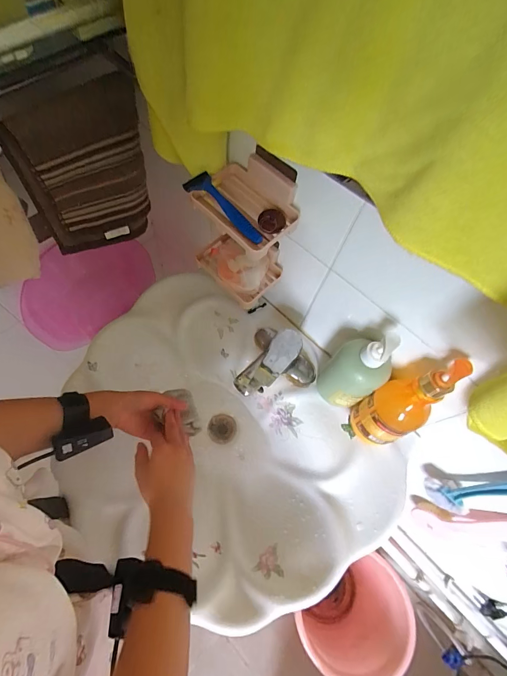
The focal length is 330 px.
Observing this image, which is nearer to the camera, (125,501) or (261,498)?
(125,501)

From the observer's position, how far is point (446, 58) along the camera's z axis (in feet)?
0.759

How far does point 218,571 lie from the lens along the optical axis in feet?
1.672

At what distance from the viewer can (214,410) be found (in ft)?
2.287

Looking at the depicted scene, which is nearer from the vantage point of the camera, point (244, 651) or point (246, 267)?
point (246, 267)

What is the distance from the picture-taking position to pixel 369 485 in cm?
53.8

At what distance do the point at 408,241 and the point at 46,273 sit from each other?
69.8cm

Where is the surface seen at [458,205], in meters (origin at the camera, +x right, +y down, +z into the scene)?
(0.152, -0.102, 0.268)

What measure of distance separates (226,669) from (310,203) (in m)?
1.383

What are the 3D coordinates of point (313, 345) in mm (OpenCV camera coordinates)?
(103, 14, 624)

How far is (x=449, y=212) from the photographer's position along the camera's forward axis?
27.6cm

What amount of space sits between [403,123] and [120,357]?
0.557 metres

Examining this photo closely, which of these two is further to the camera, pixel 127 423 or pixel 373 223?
pixel 127 423

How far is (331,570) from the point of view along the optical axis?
0.489 meters

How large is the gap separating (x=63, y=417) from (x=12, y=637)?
27.3 centimetres

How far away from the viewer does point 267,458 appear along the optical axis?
2.188ft

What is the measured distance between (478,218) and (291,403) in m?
0.391

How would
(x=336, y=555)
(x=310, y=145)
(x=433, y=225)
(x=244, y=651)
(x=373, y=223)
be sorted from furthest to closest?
(x=244, y=651) > (x=336, y=555) > (x=373, y=223) > (x=310, y=145) > (x=433, y=225)

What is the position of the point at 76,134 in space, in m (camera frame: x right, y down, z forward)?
(-0.230, -0.260, 0.391)

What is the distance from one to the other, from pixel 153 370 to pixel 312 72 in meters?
0.539

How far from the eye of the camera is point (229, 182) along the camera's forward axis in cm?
45.6

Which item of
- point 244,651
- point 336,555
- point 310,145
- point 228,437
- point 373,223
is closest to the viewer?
point 310,145

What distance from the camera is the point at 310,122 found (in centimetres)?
31.9
